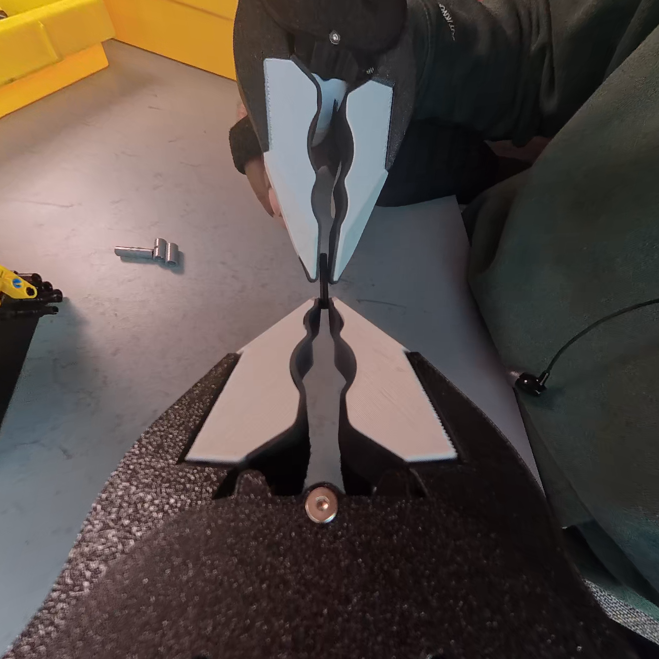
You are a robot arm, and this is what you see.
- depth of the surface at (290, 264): 212 millimeters
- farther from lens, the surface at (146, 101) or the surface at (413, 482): the surface at (146, 101)
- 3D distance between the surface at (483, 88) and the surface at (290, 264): 236 millimeters
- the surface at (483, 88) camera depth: 246 millimeters
